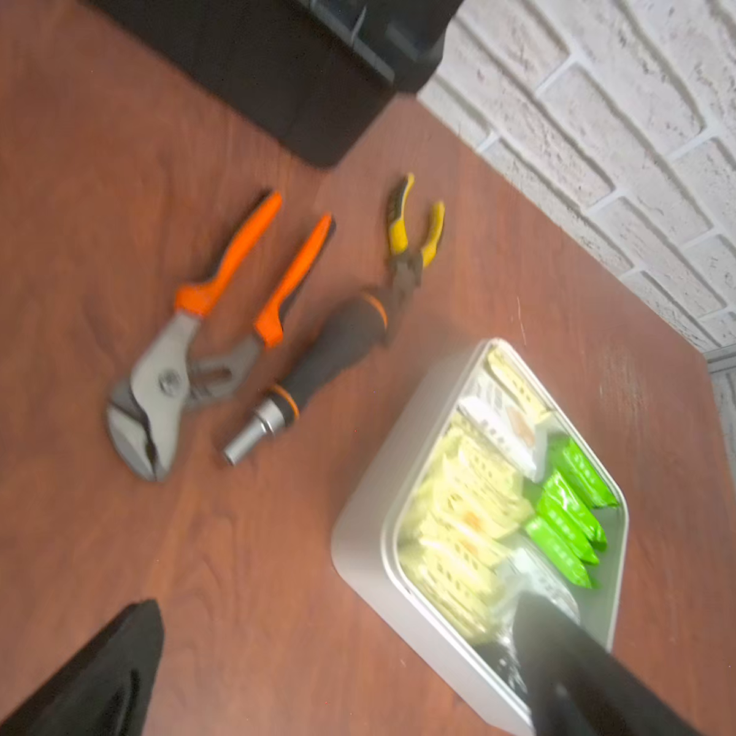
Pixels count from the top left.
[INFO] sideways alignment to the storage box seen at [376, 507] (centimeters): right 1.9
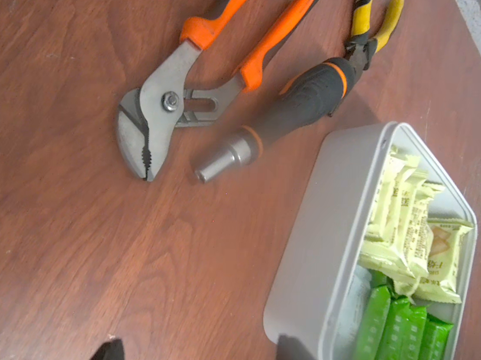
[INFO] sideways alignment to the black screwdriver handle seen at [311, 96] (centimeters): right 7.7
